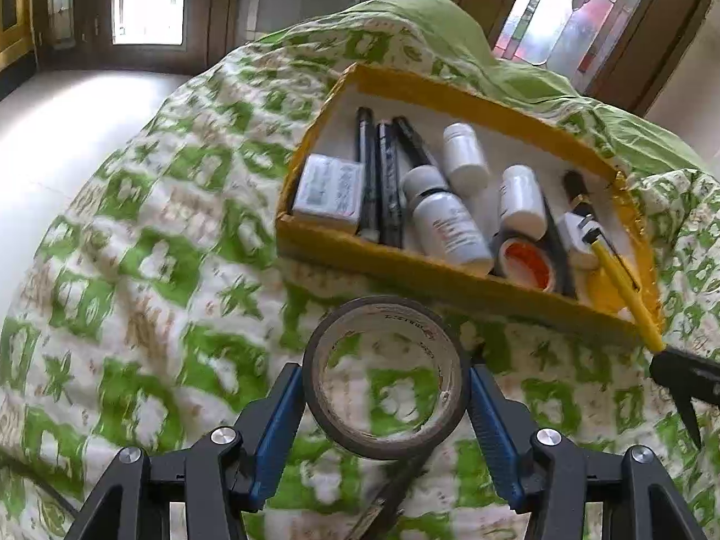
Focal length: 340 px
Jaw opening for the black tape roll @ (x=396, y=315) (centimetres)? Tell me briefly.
In reality, the black tape roll @ (x=396, y=315) is 5.5 centimetres wide.
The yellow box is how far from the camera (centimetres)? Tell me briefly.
In camera coordinates, the yellow box has a depth of 17.7 centimetres.
